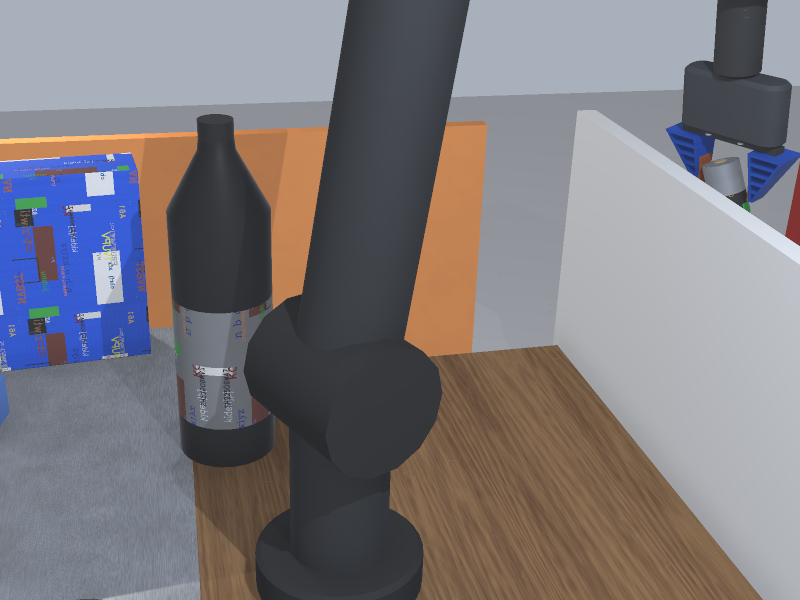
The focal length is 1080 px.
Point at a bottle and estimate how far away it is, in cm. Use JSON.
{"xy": [219, 299], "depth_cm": 90.8}
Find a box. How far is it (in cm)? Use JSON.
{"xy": [71, 261], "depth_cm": 109.7}
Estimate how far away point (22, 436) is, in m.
1.015
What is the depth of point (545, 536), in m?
0.904
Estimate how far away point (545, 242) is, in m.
3.867
